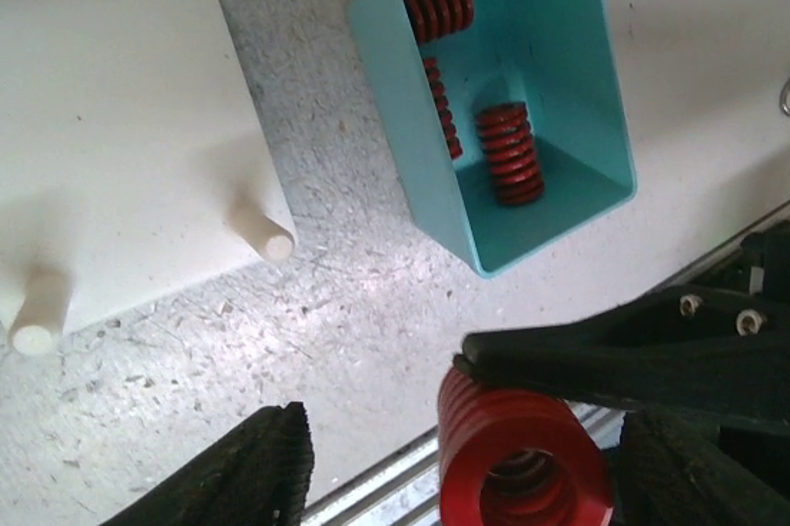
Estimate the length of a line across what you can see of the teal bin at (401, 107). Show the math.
Actual span ≈ 12.0 cm
Edge pixels: (384, 127), (617, 74)
Span in the image = sqrt((617 - 384)^2 + (127 - 74)^2) = 239 px
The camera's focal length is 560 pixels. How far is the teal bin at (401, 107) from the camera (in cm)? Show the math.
Distance = focal length * actual span / span in the image = 560 * 12.0 / 239 = 28.1 cm
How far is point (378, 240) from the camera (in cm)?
30.9
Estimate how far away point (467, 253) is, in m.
0.26
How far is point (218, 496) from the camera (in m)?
0.06
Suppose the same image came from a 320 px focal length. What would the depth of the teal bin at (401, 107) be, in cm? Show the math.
Distance = focal length * actual span / span in the image = 320 * 12.0 / 239 = 16.1 cm
